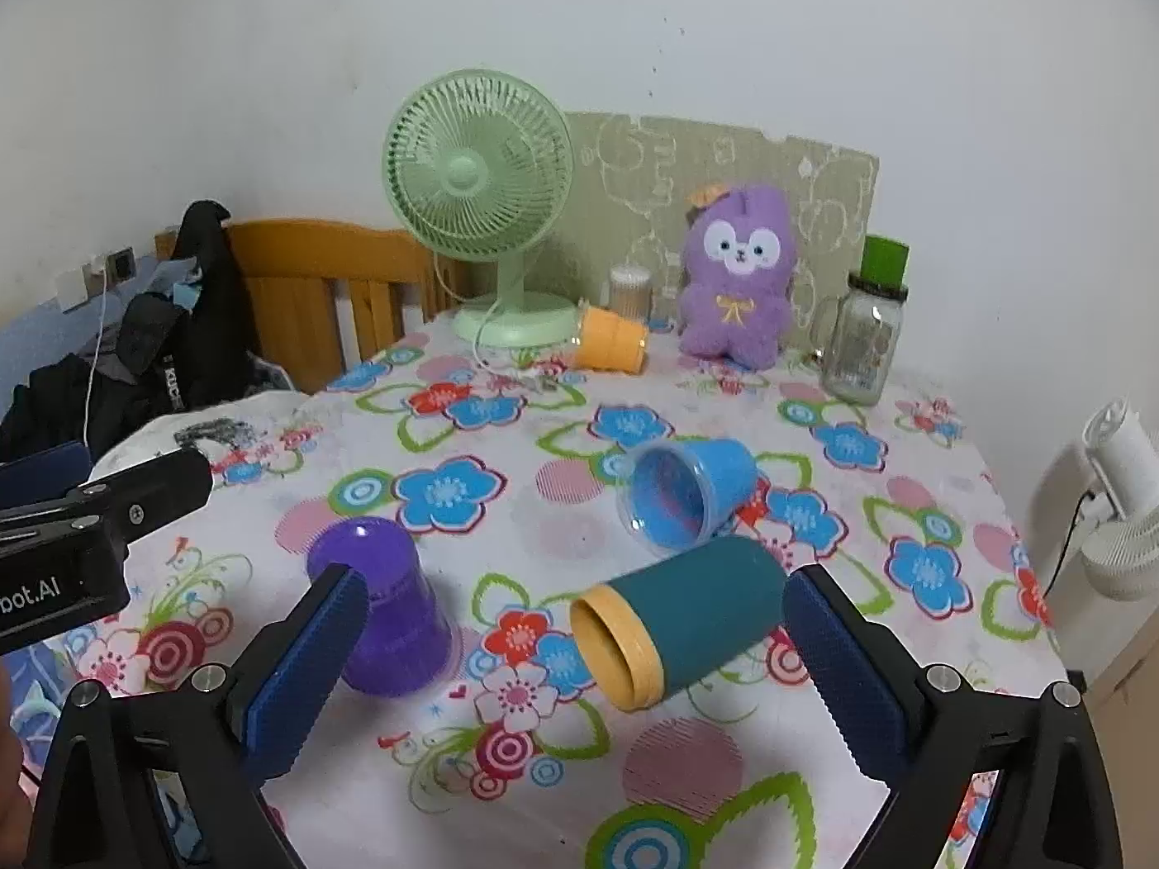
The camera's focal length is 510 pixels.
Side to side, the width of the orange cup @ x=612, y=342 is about 71 millimeters.
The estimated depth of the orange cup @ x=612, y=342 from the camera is 520 millimeters.
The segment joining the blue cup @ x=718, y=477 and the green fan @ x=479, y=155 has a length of 381 millimeters.
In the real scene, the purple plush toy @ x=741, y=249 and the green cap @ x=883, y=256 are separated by 166 millimeters, point to point.
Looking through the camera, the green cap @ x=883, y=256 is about 437 millimeters away.
